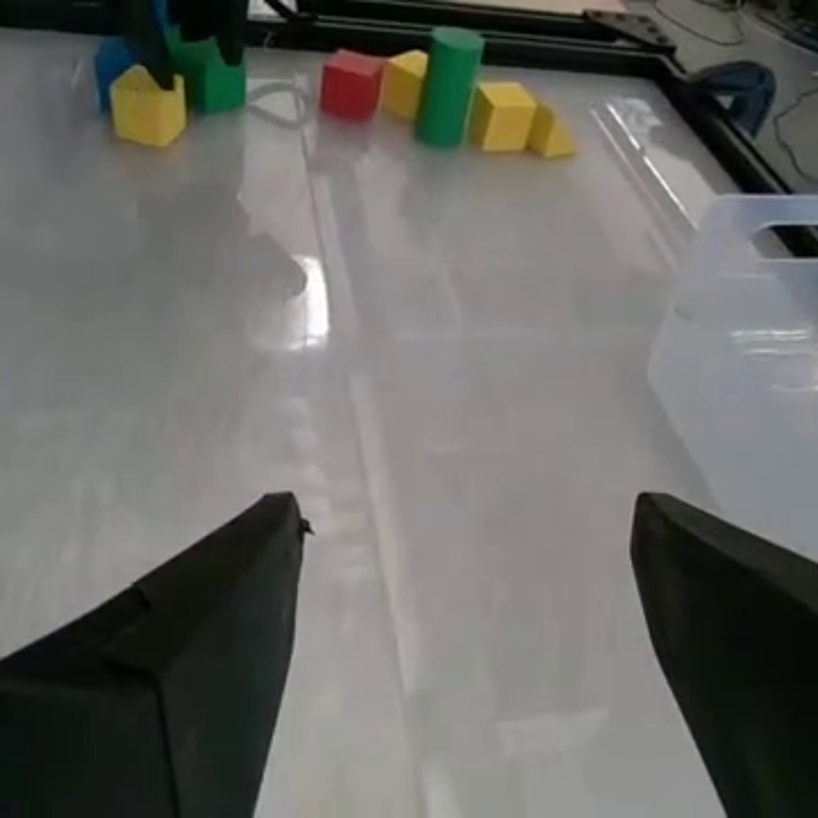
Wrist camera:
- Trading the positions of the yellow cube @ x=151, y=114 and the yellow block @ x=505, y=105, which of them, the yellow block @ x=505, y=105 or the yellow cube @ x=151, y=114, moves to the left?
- the yellow block
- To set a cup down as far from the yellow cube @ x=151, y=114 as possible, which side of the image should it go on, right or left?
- right
